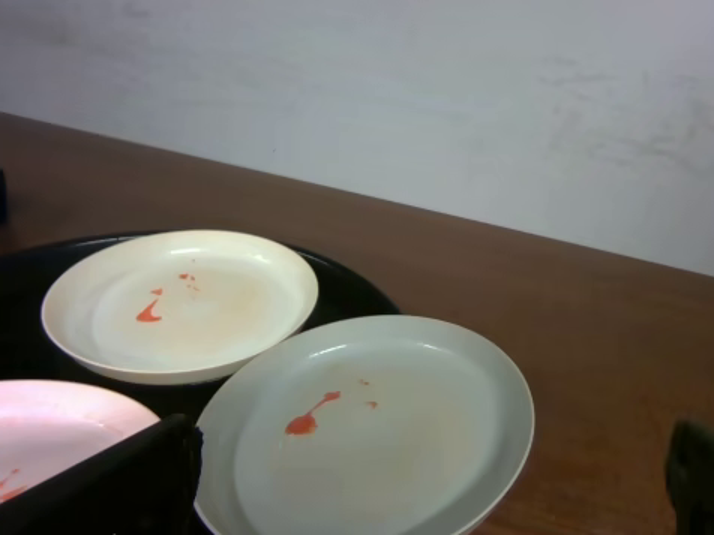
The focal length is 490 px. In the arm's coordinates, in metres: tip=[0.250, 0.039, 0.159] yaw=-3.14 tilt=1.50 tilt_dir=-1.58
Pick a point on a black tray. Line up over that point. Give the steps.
Black tray: at (6, 349)
Going straight down, the gripper lands: below the image
Gap right in the image ≈ -0.260 m
Gap up in the image ≈ 0.182 m
Image right, in the arm's axes = (cos(yaw), sin(yaw)) = (cos(-3.14), sin(-3.14)) = (-1.000, -0.002)
Image up, in the arm's axes = (-sin(yaw), cos(yaw)) = (0.002, -1.000)
Move = gap right * image right + gap up * image up = -0.260 * (-1.000, -0.002) + 0.182 * (0.002, -1.000) = (0.260, -0.181) m
Goal = tip + move = (0.250, 0.039) + (0.260, -0.181) = (0.510, -0.142) m
Distance to move = sqrt(0.260^2 + (-0.181)^2) = 0.317 m
Lined up before the move (within 0.02 m)? 0.317 >= 0.02, so no
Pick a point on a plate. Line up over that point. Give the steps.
Plate: at (170, 307)
Going straight down, the gripper lands: below the image
Gap right in the image ≈ -0.183 m
Gap up in the image ≈ 0.245 m
Image right, in the arm's axes = (cos(yaw), sin(yaw)) = (cos(-3.14), sin(-3.14)) = (-1.000, -0.002)
Image up, in the arm's axes = (-sin(yaw), cos(yaw)) = (0.002, -1.000)
Move = gap right * image right + gap up * image up = -0.183 * (-1.000, -0.002) + 0.245 * (0.002, -1.000) = (0.183, -0.245) m
Goal = tip + move = (0.250, 0.039) + (0.183, -0.245) = (0.433, -0.206) m
Distance to move = sqrt(0.183^2 + (-0.245)^2) = 0.306 m
Lined up before the move (within 0.02 m)? 0.306 >= 0.02, so no
